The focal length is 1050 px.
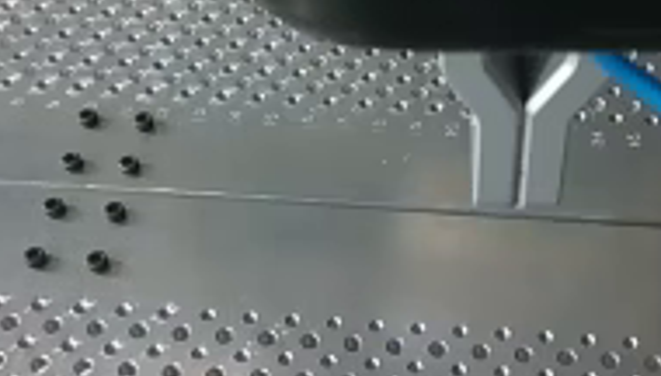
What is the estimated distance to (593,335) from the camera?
49.2 centimetres

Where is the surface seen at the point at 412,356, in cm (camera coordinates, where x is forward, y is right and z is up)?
(49.2, 3.8, -7.8)

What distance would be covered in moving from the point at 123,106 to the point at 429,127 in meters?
0.17

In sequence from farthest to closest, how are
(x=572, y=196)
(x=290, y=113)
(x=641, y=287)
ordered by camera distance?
1. (x=290, y=113)
2. (x=572, y=196)
3. (x=641, y=287)

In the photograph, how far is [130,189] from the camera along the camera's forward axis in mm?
561

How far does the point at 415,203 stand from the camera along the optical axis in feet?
1.79

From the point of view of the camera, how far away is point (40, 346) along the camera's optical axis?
50.9 centimetres

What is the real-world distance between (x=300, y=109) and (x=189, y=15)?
104 millimetres

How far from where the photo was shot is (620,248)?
0.52 metres

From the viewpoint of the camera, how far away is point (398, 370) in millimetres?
488

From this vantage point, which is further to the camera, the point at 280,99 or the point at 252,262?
the point at 280,99

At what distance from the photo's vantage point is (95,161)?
57.4 cm

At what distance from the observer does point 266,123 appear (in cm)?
58.3

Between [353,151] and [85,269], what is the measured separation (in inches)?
5.80

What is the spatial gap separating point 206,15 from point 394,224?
0.19m

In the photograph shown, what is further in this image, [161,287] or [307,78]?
[307,78]

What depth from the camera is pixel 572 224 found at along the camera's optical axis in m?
0.53

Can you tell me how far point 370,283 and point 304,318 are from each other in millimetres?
36

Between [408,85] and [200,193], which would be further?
[408,85]

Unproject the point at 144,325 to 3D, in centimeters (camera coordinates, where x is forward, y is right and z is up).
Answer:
(51.2, -8.6, -6.4)

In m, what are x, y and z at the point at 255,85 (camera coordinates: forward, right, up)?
(0.602, -0.042, 0.058)

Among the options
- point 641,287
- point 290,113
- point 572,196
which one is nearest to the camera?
point 641,287

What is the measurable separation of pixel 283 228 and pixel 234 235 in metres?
0.02
